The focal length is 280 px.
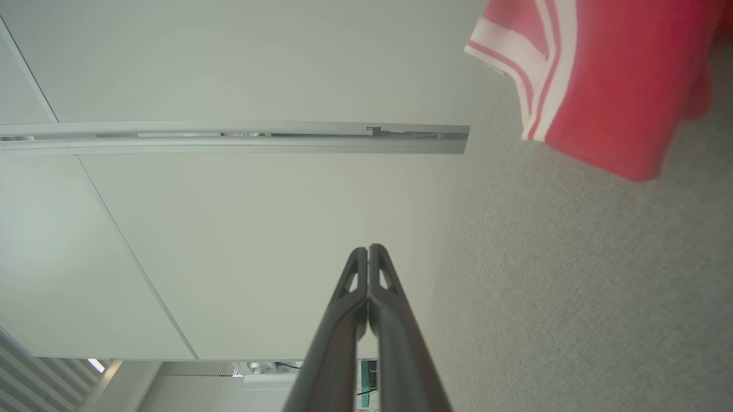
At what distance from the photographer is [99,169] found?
29.21 inches

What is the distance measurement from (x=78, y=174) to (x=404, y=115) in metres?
0.89

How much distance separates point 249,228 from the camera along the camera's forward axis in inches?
33.10

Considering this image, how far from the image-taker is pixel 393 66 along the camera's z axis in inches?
23.63

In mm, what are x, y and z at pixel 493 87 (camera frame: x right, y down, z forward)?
(137, -154, 300)

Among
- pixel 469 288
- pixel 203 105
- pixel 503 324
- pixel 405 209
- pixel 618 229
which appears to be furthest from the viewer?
pixel 405 209

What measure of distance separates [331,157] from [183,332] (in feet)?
3.18

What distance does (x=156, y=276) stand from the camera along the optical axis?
95.7 centimetres

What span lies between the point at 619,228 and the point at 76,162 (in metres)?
1.10

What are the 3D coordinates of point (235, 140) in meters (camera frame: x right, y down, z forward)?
(-0.326, -0.222, 0.698)

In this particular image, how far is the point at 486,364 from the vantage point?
28.4 centimetres

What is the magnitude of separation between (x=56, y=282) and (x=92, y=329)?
10.52 inches

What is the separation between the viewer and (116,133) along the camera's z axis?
68.4 cm

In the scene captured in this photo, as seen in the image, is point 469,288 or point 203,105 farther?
point 203,105

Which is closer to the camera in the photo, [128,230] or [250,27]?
[250,27]

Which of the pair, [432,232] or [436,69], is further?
[432,232]

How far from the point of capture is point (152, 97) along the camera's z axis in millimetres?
638

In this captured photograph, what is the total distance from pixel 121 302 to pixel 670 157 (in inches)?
56.21

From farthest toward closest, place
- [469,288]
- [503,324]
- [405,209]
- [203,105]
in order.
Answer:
[405,209], [203,105], [469,288], [503,324]

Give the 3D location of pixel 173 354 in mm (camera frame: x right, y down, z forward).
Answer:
(-831, 540, 1200)

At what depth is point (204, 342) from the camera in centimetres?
115.1

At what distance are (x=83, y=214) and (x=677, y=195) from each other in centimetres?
121.3

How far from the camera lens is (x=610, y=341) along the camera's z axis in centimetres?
15.2
